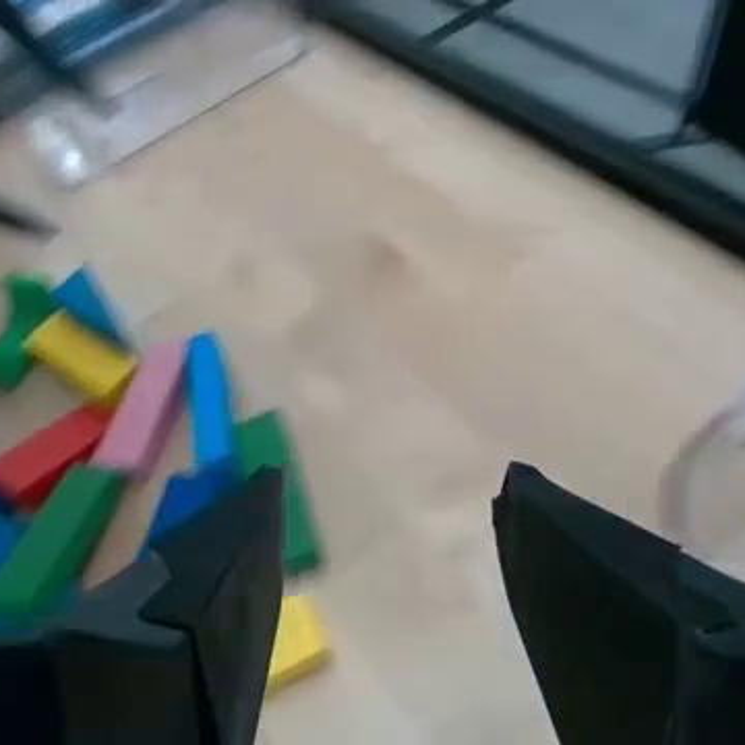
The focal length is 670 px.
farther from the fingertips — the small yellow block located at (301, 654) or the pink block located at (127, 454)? pink block
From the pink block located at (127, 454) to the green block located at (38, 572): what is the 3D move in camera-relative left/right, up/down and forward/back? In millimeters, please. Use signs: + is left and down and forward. [23, 43, -45]
